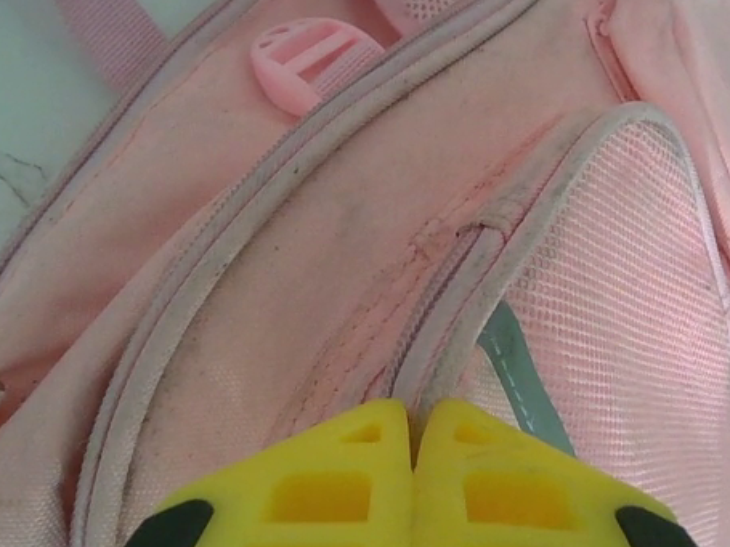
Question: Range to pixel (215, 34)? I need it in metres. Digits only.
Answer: 0.174

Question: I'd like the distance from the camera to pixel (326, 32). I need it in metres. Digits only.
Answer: 0.169

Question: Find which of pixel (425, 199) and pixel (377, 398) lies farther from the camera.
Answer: pixel (425, 199)

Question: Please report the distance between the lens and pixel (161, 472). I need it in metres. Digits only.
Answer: 0.112

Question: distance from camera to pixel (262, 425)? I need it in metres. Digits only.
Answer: 0.118

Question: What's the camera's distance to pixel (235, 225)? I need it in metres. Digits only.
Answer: 0.114

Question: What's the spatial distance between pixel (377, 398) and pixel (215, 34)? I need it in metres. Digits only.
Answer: 0.121

